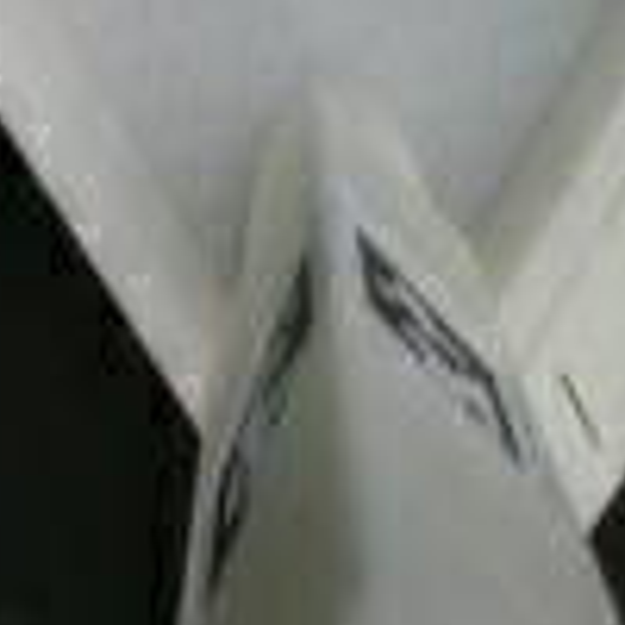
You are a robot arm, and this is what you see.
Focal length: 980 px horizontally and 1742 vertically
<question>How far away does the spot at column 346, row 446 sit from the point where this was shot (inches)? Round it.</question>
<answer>3 in, roughly.</answer>
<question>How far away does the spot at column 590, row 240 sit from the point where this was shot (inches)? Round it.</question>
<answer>6 in, roughly.</answer>
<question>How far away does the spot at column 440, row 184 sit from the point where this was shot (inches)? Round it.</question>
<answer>7 in, roughly.</answer>
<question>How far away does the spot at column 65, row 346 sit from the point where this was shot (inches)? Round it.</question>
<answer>7 in, roughly.</answer>
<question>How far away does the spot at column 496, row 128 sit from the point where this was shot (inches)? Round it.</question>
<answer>7 in, roughly.</answer>
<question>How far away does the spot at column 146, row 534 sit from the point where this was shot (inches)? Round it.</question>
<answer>8 in, roughly.</answer>
